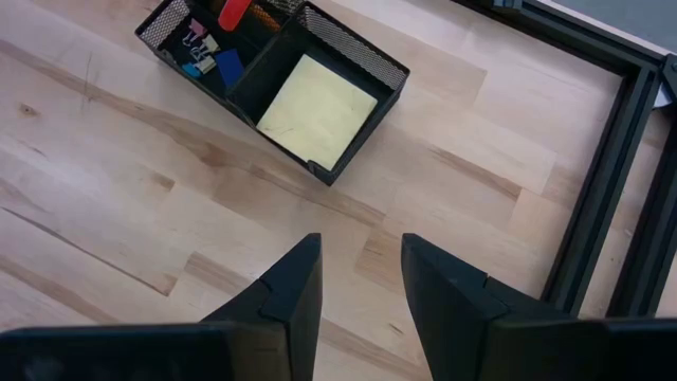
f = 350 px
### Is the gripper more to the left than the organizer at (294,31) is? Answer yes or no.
No.

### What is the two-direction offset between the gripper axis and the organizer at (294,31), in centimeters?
left by 4.6, then up by 7.8

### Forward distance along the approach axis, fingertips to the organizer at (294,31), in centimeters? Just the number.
21.5

